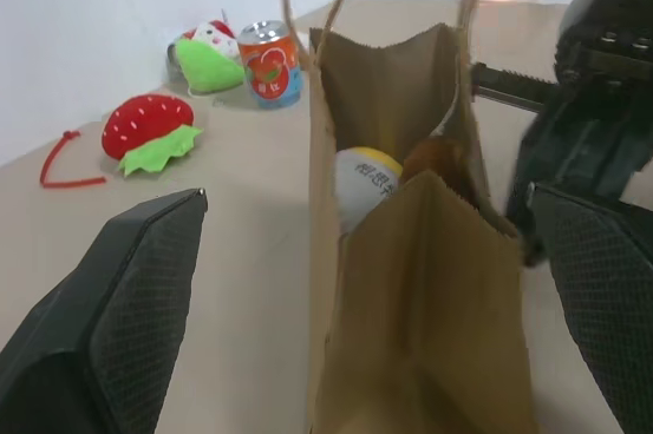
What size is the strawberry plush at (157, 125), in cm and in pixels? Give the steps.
Physical size ≈ 9.2 cm
Edges: (111, 157), (187, 105)
Apparent size = √((187 − 111)² + (157 − 105)²) = 92 px
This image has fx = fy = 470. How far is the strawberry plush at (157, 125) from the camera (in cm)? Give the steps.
Distance from the camera = focal length × physical size / apparent size = 470 × 9.2 / 92 = 47.0 cm
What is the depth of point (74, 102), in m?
0.572
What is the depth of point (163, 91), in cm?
63.4
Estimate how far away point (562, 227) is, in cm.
9.0
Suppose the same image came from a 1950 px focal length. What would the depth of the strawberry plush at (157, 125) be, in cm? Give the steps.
Distance from the camera = focal length × physical size / apparent size = 1950 × 9.2 / 92 = 195.0 cm
